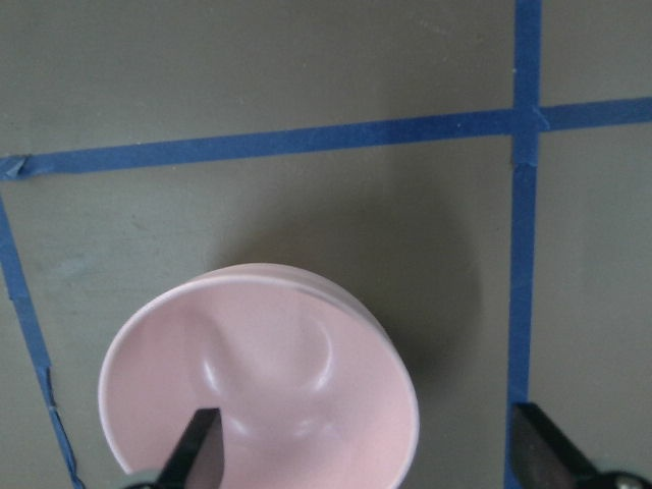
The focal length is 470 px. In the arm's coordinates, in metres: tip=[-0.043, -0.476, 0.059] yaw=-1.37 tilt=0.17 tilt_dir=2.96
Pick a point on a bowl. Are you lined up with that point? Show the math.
Bowl: at (268, 343)
Going straight down, the gripper lands at: (362, 356)
Gap right in the image ≈ -0.043 m
Gap up in the image ≈ -0.002 m
Image right, in the arm's axes = (cos(yaw), sin(yaw)) = (cos(-1.37), sin(-1.37)) = (0.199, -0.980)
Image up, in the arm's axes = (-sin(yaw), cos(yaw)) = (0.980, 0.199)
Move = gap right × image right + gap up × image up = -0.043 × (0.199, -0.980) + (-0.002) × (0.980, 0.199) = (-0.011, 0.042) m
Target = tip + move = (-0.043, -0.476) + (-0.011, 0.042) = (-0.054, -0.434) m
Length of the move = √((-0.011)² + 0.042²) = 0.043 m
Lined up (within 0.02 m)? 0.043 ≥ 0.02, so no
